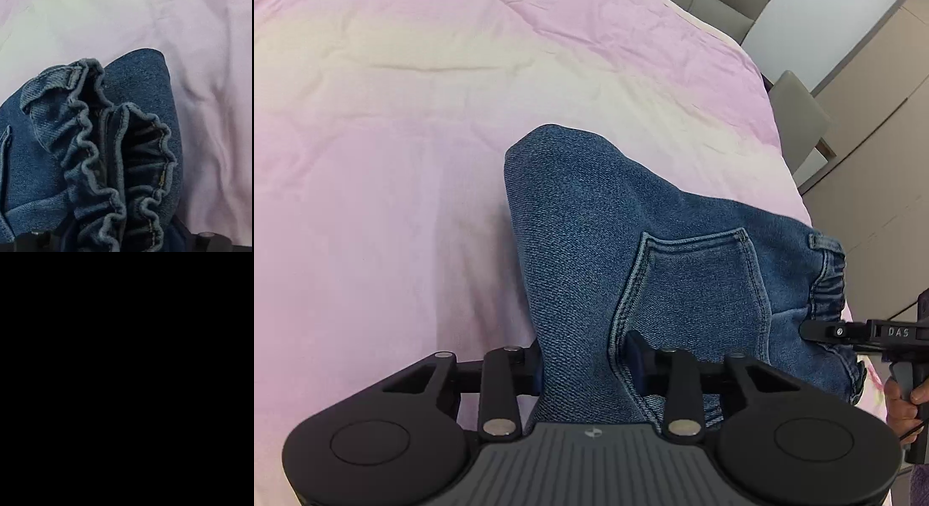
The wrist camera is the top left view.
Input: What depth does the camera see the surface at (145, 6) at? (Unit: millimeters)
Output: 311 millimetres
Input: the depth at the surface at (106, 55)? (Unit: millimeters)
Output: 306 millimetres
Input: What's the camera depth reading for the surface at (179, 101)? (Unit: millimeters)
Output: 228 millimetres
